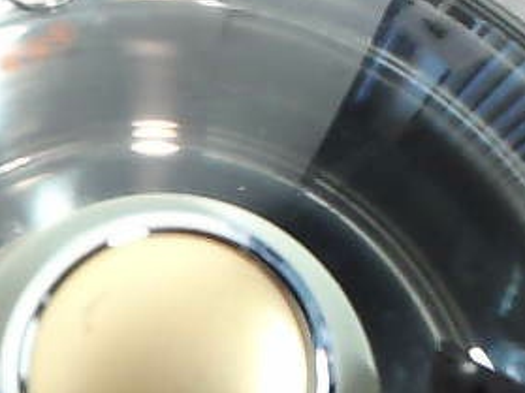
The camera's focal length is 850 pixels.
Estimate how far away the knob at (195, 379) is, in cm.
11.4
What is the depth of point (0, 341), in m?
0.120
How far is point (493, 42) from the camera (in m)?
0.206
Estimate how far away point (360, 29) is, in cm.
21.3
